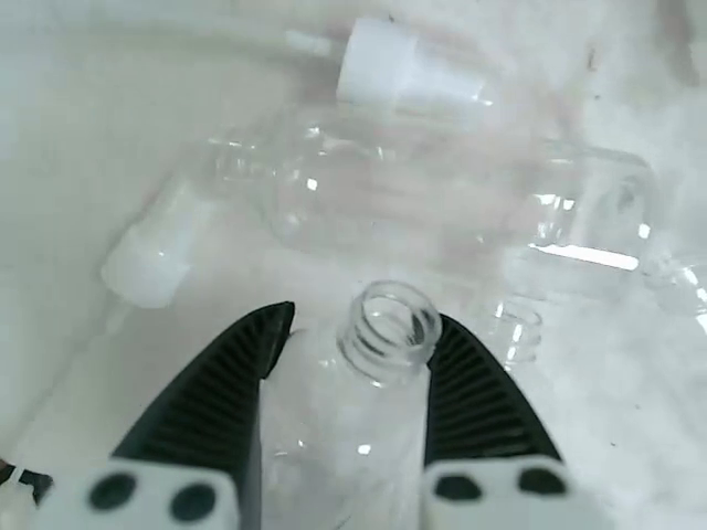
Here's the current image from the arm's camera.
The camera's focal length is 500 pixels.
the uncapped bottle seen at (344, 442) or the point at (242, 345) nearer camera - The point at (242, 345).
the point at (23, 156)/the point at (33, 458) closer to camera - The point at (23, 156).
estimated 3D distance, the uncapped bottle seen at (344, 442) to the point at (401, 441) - 2.1 cm.
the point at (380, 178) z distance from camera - 16.0 cm.
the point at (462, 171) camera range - 15.8 cm.
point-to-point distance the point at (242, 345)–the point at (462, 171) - 8.8 cm.
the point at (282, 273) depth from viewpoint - 17.0 cm.
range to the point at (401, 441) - 17.8 cm.
